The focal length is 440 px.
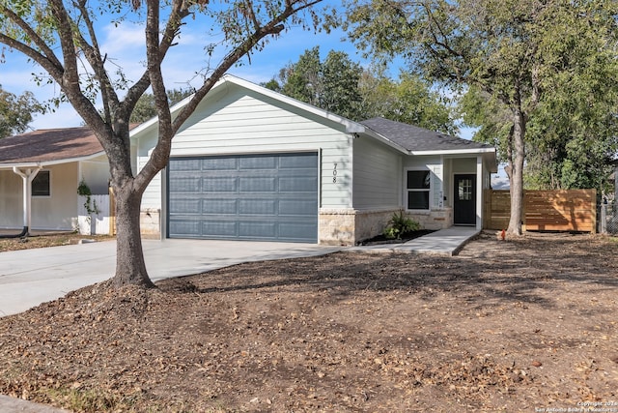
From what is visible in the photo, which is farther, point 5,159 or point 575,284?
point 5,159

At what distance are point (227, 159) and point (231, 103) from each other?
1.53 meters

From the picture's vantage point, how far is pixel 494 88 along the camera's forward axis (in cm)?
1389

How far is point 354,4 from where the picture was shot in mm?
12930

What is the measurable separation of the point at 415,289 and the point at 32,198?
54.1ft

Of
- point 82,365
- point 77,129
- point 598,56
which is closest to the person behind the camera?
point 82,365

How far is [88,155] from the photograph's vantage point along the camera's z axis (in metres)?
15.3

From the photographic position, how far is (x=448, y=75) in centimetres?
1498

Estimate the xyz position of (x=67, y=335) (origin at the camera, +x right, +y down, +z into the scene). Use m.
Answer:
(-2.36, 1.25, 4.33)

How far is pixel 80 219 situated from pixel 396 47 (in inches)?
488

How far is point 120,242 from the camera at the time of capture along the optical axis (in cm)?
547

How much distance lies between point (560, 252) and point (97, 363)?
1036cm

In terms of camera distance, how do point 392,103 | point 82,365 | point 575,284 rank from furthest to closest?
point 392,103 → point 575,284 → point 82,365

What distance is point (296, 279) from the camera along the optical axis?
6820 mm

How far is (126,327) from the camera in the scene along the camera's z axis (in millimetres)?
4488

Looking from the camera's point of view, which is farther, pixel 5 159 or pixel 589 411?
pixel 5 159

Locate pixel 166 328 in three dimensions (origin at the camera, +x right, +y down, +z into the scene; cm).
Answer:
(-143, 122, 446)

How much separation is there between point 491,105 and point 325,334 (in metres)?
13.0

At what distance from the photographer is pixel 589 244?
12.5 meters

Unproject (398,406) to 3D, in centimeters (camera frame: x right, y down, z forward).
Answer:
(58, 130, 289)

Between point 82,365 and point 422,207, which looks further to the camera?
point 422,207

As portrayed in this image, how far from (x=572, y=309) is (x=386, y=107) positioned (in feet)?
109

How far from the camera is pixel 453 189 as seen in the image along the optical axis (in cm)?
1803
